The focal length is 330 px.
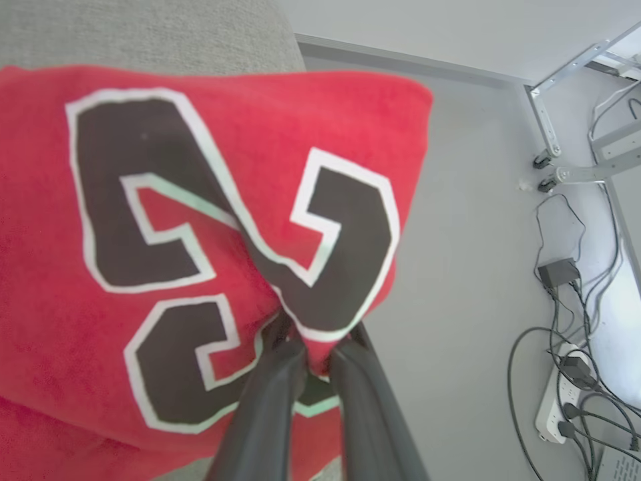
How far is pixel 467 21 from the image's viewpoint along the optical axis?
0.70 m

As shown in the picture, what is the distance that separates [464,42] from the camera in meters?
0.76

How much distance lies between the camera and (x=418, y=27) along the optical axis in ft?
2.27

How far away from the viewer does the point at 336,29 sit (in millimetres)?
653

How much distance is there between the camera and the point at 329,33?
0.66m

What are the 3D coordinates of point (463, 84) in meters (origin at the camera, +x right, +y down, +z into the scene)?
(0.395, -0.430, 0.918)

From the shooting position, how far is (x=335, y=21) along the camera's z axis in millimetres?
633

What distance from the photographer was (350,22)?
0.65 meters

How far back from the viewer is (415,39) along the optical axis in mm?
723

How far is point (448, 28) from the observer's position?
0.71m

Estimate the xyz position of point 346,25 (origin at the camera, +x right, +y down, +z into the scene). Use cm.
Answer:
(5.1, -42.5, 64.8)

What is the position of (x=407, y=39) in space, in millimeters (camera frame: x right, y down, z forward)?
(189, -438, 718)
